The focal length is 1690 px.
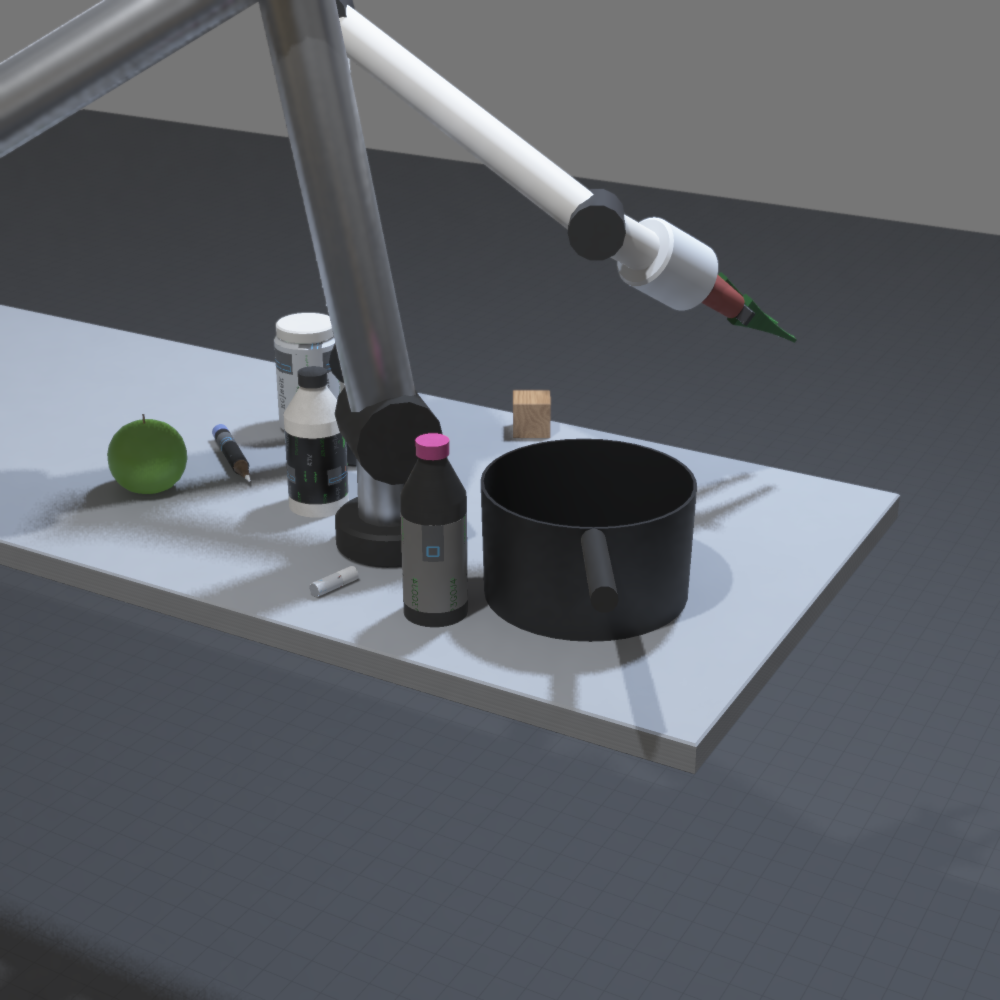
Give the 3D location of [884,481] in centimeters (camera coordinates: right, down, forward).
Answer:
(90.0, -4.3, 394.3)

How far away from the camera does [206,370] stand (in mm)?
2140

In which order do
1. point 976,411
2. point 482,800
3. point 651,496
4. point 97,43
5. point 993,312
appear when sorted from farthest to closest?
point 993,312, point 976,411, point 482,800, point 651,496, point 97,43

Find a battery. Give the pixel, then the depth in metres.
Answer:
(334, 581), 1.600 metres

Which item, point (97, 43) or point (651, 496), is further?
point (651, 496)

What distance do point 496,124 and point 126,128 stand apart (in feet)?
19.60

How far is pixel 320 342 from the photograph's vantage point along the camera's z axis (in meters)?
1.90

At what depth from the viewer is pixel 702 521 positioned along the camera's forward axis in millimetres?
1743

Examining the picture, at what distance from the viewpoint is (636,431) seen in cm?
421.5

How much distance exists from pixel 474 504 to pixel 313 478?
0.570ft

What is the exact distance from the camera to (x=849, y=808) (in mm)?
2774

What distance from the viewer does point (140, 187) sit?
6.35m

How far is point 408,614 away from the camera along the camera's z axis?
5.090 feet

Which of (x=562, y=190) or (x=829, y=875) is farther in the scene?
(x=829, y=875)

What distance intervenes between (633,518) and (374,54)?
52.1cm

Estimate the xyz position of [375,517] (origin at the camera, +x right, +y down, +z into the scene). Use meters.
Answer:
(-0.122, 0.017, 1.651)

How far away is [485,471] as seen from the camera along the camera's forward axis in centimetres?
157.7

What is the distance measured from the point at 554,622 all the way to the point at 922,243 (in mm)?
4499
